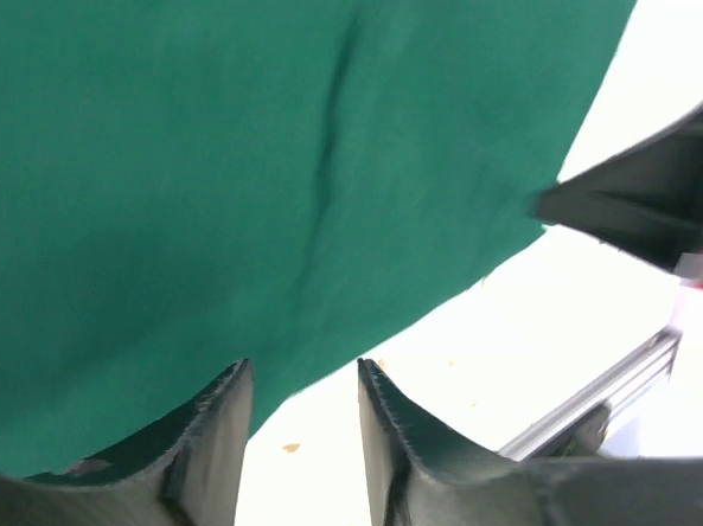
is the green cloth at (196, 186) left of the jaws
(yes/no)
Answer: yes
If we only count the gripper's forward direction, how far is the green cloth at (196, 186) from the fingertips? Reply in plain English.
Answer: For the fingertips to be even with the green cloth at (196, 186), the arm must advance 0.077 meters.
